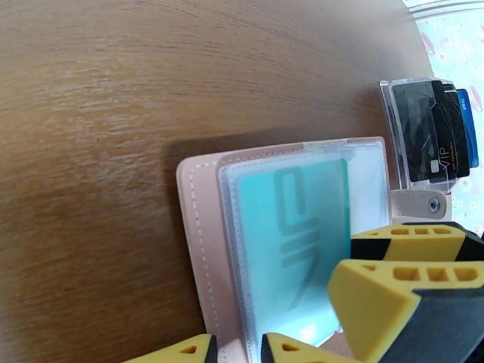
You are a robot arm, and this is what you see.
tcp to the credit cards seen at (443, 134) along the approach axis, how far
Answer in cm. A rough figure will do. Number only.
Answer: 12
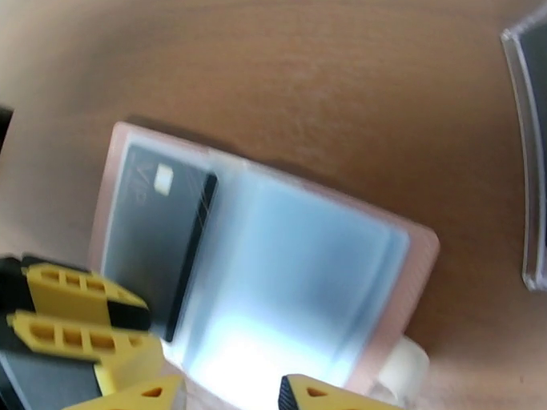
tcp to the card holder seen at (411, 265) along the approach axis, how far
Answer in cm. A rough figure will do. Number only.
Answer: 4
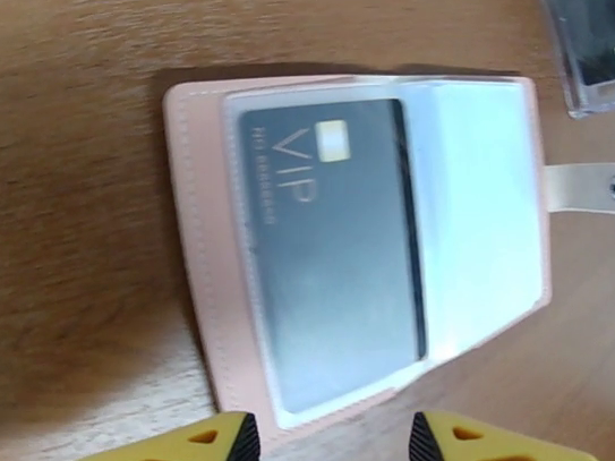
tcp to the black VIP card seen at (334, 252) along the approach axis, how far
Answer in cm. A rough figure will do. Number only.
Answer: 5
